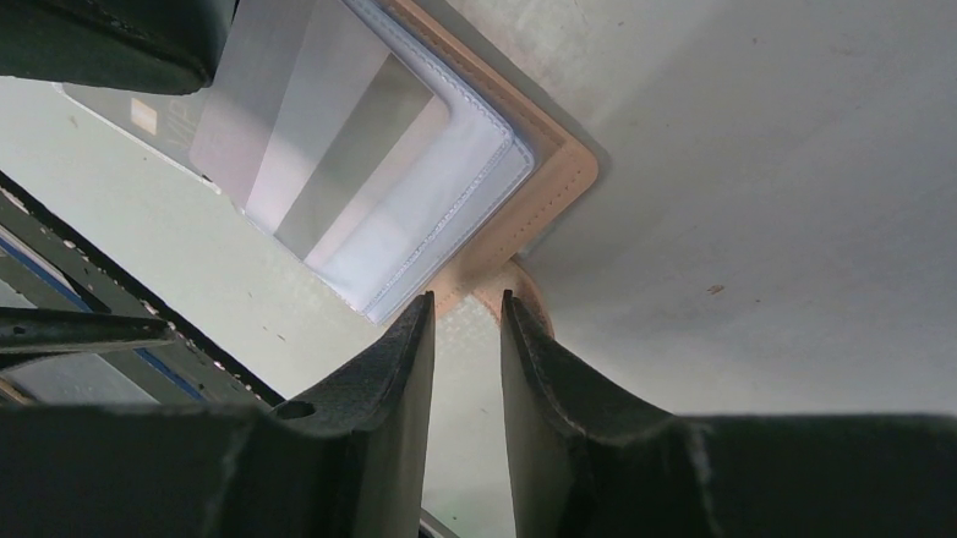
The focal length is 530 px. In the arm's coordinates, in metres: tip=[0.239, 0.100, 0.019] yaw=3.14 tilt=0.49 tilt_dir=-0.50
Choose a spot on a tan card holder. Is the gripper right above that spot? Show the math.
Tan card holder: at (563, 177)
Where the gripper would land: (476, 289)
Error right in the image ≈ 0.022 m
Error up in the image ≈ 0.042 m
Image right, in the arm's axes = (cos(yaw), sin(yaw)) = (cos(3.14), sin(3.14)) = (-1.000, 0.002)
Image up, in the arm's axes = (-sin(yaw), cos(yaw)) = (-0.002, -1.000)
Move = error right × image right + error up × image up = 0.022 × (-1.000, 0.002) + 0.042 × (-0.002, -1.000) = (-0.022, -0.042) m
New position = tip + move = (0.239, 0.100) + (-0.022, -0.042) = (0.217, 0.058) m
Distance to move = √((-0.022)² + (-0.042)²) = 0.047 m
Lined up (within 0.02 m)? 0.047 ≥ 0.02, so no
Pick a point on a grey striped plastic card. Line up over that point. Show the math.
Grey striped plastic card: at (365, 158)
Where the gripper would land: (476, 289)
Error right in the image ≈ -0.029 m
Error up in the image ≈ 0.039 m
Image right, in the arm's axes = (cos(yaw), sin(yaw)) = (cos(3.14), sin(3.14)) = (-1.000, 0.002)
Image up, in the arm's axes = (-sin(yaw), cos(yaw)) = (-0.002, -1.000)
Move = error right × image right + error up × image up = -0.029 × (-1.000, 0.002) + 0.039 × (-0.002, -1.000) = (0.029, -0.039) m
New position = tip + move = (0.239, 0.100) + (0.029, -0.039) = (0.268, 0.061) m
Distance to move = √(0.029² + (-0.039)²) = 0.049 m
Lined up before moving (within 0.02 m)? 0.049 ≥ 0.02, so no
